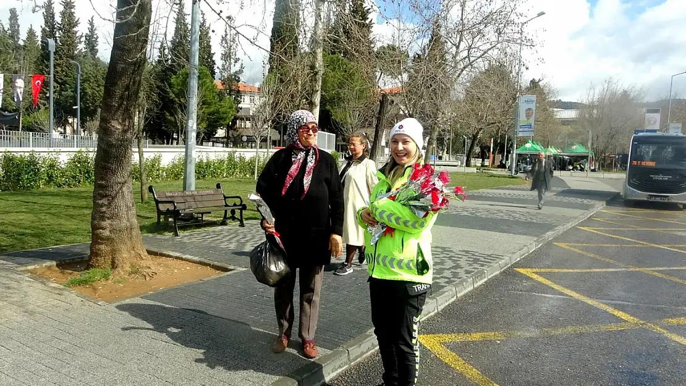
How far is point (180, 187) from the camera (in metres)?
18.9

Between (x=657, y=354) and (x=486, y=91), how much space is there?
12103 mm

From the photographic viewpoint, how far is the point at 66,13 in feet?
180

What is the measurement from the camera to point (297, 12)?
7.45 metres

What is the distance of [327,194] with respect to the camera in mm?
3768

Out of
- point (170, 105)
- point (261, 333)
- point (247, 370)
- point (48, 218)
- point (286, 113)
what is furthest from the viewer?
point (170, 105)

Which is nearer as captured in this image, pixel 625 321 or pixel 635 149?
pixel 625 321

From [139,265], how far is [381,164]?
2419 cm

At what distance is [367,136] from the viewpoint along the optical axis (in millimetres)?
6680

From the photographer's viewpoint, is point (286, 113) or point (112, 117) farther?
point (286, 113)

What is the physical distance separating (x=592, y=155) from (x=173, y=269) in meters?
58.8

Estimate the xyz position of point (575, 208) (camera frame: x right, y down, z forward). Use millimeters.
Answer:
(7878, 523, 16266)

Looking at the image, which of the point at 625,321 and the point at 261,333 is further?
the point at 625,321

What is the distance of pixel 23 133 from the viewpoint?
677 inches

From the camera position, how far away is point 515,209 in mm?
15391

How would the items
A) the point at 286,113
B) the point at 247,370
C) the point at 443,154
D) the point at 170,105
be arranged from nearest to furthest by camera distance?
the point at 247,370 → the point at 286,113 → the point at 170,105 → the point at 443,154

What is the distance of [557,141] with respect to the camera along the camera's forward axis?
62.2 metres

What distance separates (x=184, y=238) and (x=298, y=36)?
4.12 meters

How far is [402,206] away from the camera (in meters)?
2.87

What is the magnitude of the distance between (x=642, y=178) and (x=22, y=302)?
20.1 meters

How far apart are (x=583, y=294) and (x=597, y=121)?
4472cm

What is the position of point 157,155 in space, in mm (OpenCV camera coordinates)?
(-8474, -1692, 21922)

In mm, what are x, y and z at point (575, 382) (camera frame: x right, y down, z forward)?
(1786, 1456, 3688)
